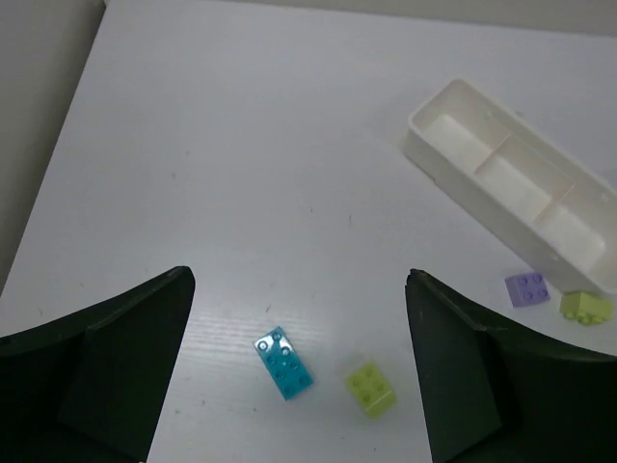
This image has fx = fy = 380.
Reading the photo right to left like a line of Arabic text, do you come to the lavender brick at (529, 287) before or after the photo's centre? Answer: before
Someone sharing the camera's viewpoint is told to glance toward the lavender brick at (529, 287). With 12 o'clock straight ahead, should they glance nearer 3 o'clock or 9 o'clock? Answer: 3 o'clock
